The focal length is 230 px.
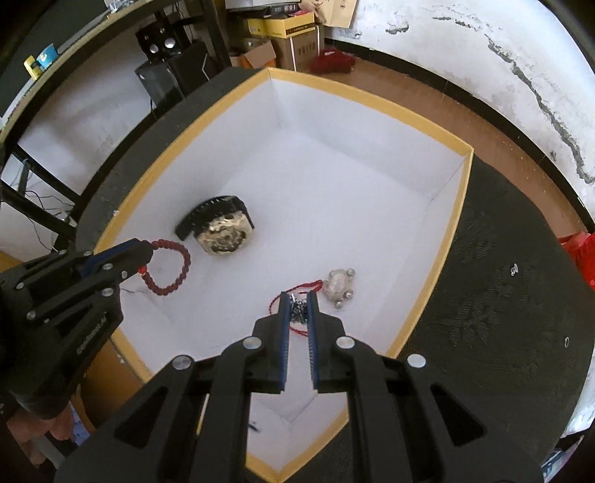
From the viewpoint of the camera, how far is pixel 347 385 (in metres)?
0.066

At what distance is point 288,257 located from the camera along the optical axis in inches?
9.52

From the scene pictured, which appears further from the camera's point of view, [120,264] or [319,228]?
[319,228]

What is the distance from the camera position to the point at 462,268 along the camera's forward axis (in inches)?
8.80

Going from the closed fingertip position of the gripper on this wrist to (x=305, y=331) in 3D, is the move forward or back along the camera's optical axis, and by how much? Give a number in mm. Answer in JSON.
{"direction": "forward", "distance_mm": 83}

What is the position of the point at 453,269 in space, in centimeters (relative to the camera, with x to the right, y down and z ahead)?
(18.3, 3.1, 22.4)

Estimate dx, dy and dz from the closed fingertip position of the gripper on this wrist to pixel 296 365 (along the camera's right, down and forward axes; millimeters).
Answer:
(-4, 85, 75)

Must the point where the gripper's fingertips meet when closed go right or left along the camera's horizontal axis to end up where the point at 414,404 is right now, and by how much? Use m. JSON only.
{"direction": "right", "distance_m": 0.035}

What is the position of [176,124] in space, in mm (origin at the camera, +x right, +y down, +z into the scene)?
(-234, -227, 345)

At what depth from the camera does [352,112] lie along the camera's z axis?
209 mm

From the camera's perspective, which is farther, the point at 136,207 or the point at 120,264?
the point at 136,207

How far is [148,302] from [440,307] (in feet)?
1.110

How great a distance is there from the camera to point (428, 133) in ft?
0.557

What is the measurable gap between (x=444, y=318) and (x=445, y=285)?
38mm

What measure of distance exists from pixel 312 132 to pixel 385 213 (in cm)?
14.1

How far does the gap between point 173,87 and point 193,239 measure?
2.973 ft

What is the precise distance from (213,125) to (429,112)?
1.202 meters

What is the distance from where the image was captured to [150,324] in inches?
7.49

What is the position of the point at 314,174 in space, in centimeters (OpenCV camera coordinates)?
(1.9, -8.6, 27.3)

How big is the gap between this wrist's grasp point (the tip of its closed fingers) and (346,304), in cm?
10.6

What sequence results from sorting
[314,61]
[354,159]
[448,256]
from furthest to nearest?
[314,61]
[354,159]
[448,256]

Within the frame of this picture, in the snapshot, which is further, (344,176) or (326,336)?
(344,176)

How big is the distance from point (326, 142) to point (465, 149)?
177 millimetres

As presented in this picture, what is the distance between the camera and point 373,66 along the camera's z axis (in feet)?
3.524

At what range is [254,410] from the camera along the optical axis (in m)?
0.173

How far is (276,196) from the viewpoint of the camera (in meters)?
0.267

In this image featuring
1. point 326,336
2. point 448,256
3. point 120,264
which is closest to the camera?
point 326,336
